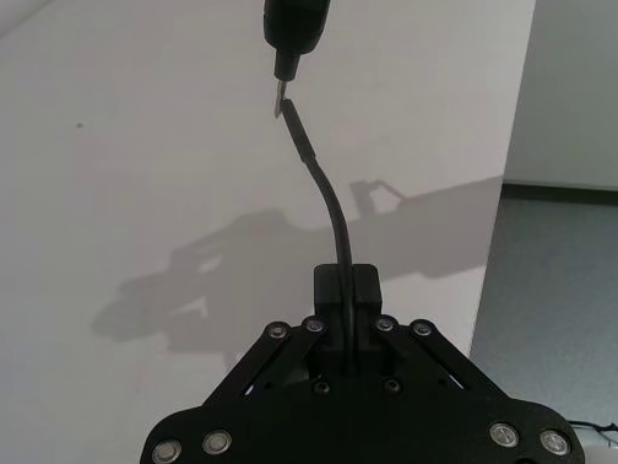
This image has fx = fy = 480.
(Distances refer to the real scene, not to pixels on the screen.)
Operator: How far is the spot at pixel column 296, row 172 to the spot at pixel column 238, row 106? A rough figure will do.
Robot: Roughly 11 cm
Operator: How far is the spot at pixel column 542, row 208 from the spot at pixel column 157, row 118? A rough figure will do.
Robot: Roughly 117 cm
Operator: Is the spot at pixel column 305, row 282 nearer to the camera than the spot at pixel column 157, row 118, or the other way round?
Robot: The spot at pixel column 305, row 282
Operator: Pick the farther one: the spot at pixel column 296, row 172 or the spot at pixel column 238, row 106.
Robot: The spot at pixel column 238, row 106
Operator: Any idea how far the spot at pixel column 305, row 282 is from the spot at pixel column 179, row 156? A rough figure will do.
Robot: Roughly 17 cm
